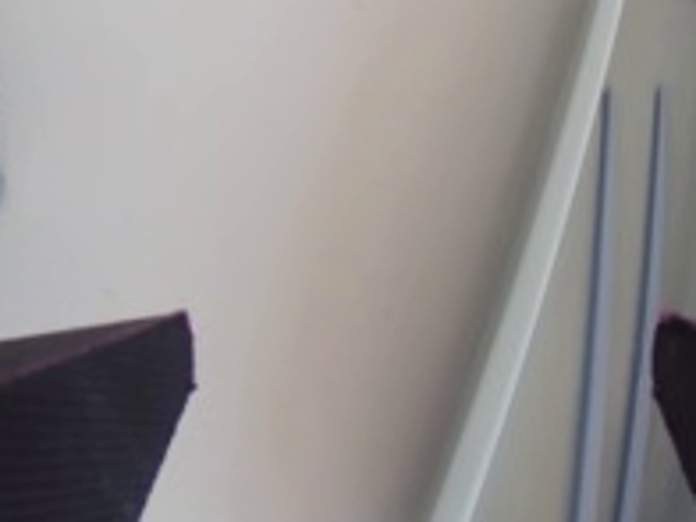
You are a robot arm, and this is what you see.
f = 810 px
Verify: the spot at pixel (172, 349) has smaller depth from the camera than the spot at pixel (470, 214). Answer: yes
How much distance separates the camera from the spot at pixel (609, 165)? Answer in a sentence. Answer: The distance between the lens and the spot at pixel (609, 165) is 11.4 inches.
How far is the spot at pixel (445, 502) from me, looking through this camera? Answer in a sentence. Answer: The estimated depth of the spot at pixel (445, 502) from the camera is 8.2 inches.
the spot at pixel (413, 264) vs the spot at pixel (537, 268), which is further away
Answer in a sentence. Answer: Of the spot at pixel (413, 264) and the spot at pixel (537, 268), the one farther from the camera is the spot at pixel (413, 264).
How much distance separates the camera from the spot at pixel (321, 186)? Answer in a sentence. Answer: The spot at pixel (321, 186) lies at roughly 11.0 inches from the camera.
